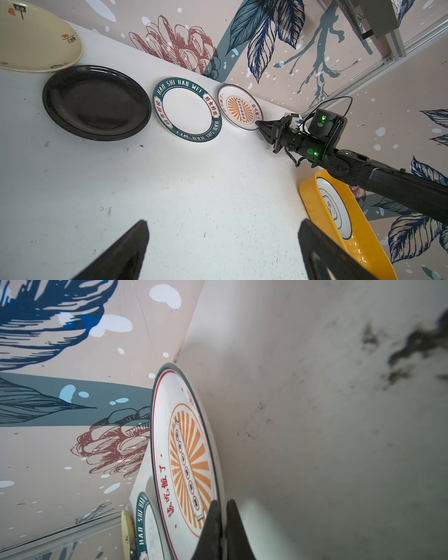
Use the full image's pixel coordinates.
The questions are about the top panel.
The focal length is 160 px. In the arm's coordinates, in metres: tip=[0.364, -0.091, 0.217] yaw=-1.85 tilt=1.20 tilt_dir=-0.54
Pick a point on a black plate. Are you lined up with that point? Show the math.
Black plate: at (97, 101)
Spot straight below the gripper: (143, 252)
Offset right in the image ≈ -0.137 m
Offset up in the image ≈ 0.197 m
Image right, in the arm's axes = (cos(yaw), sin(yaw)) = (cos(-1.85), sin(-1.85)) = (-0.276, -0.961)
Image up, in the arm's axes = (-sin(yaw), cos(yaw)) = (0.961, -0.276)
Move = offset right × image right + offset up × image up = -0.137 × (-0.276, -0.961) + 0.197 × (0.961, -0.276) = (0.227, 0.077) m
New position = tip + move = (0.364, -0.091) + (0.227, 0.077) = (0.591, -0.014) m
Distance to move = √(0.227² + 0.077²) = 0.240 m
Lined up (within 0.02 m)? 0.240 ≥ 0.02, so no
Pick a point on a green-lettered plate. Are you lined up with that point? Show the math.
Green-lettered plate: at (188, 109)
Spot straight below the gripper: (143, 252)
Offset right in the image ≈ 0.025 m
Offset up in the image ≈ 0.280 m
Image right, in the arm's axes = (cos(yaw), sin(yaw)) = (cos(-1.85), sin(-1.85)) = (-0.276, -0.961)
Image up, in the arm's axes = (-sin(yaw), cos(yaw)) = (0.961, -0.276)
Move = offset right × image right + offset up × image up = 0.025 × (-0.276, -0.961) + 0.280 × (0.961, -0.276) = (0.262, -0.101) m
New position = tip + move = (0.364, -0.091) + (0.262, -0.101) = (0.626, -0.192) m
Distance to move = √(0.262² + (-0.101)²) = 0.281 m
Lined up (within 0.02 m)? 0.281 ≥ 0.02, so no
